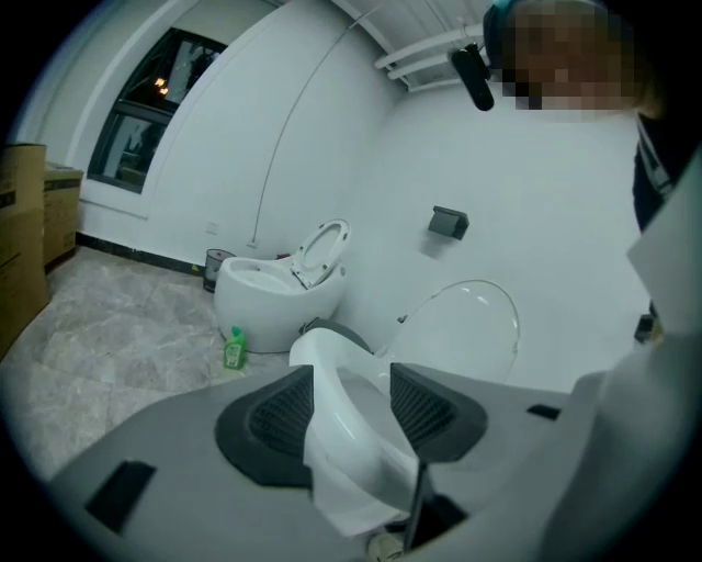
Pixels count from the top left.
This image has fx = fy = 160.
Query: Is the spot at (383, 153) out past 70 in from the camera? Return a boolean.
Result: false
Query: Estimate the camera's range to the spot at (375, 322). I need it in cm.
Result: 101.3 cm
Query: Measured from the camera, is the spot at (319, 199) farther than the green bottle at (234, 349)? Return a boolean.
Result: true
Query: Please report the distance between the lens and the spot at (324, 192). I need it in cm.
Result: 141.3 cm
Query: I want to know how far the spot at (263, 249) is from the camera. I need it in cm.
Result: 134.1 cm
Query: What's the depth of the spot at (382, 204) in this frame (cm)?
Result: 117.2 cm
